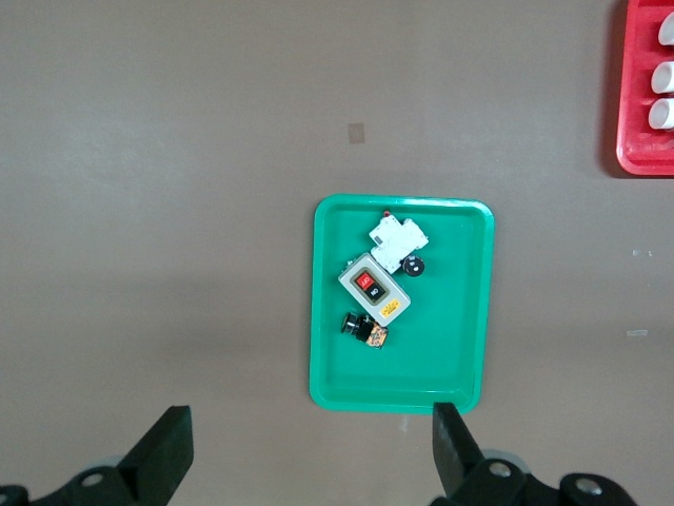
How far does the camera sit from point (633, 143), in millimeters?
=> Maybe 603 mm.
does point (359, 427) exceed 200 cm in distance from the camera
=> no
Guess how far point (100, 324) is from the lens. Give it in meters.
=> That's 0.64 m.
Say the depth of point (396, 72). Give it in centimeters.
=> Roughly 59 cm.
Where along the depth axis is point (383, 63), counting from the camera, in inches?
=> Its depth is about 23 in.
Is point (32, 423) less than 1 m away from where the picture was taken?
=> yes
